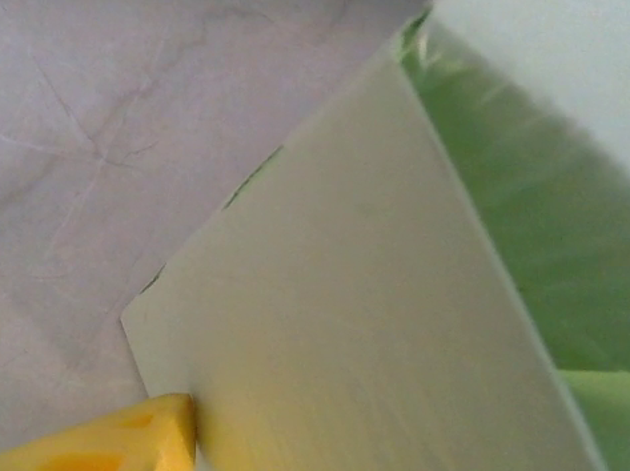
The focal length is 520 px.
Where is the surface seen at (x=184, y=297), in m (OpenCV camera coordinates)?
(-0.022, 0.010, 0.087)

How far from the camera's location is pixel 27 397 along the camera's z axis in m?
0.103

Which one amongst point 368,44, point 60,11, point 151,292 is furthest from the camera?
point 368,44

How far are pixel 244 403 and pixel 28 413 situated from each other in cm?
5.4

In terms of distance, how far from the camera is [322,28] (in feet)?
0.585

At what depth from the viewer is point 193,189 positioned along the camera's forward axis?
0.136 m

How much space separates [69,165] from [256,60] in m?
0.067

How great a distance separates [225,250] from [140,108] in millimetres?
77

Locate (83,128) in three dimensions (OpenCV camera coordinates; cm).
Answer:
(-5.6, -2.6, 12.2)

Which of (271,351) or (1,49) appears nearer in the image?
(271,351)

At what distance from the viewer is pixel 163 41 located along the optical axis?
0.461 feet

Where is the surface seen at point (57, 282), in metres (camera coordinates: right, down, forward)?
(-0.057, 0.010, 0.112)

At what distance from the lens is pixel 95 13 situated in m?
0.131

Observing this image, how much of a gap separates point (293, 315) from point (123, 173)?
0.080 metres

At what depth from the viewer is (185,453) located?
0.080 m

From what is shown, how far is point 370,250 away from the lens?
5.1 cm

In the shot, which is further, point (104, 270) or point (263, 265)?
point (104, 270)

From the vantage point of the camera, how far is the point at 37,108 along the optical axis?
0.117m

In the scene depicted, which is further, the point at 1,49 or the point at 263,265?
the point at 1,49

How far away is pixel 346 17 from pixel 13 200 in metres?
0.129

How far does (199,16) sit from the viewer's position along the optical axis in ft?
0.490

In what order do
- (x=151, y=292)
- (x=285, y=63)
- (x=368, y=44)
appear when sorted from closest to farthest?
(x=151, y=292)
(x=285, y=63)
(x=368, y=44)

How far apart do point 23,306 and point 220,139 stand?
2.63 inches
